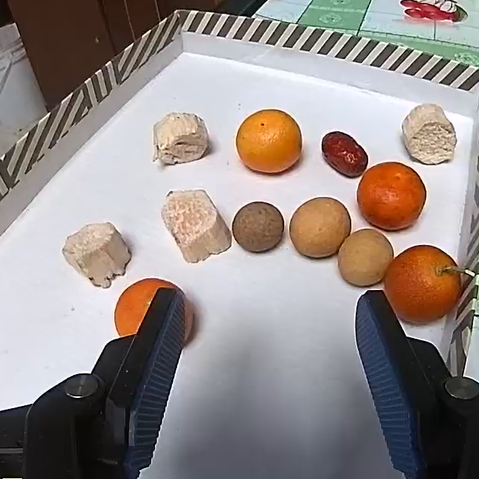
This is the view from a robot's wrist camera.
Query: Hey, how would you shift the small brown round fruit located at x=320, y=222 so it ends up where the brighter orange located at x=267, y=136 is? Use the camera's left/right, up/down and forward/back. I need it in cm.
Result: left: 2.3, up: 4.1, forward: 3.2
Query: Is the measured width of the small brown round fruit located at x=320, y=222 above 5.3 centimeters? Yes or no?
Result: No
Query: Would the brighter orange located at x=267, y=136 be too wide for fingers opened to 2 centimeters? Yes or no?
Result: Yes
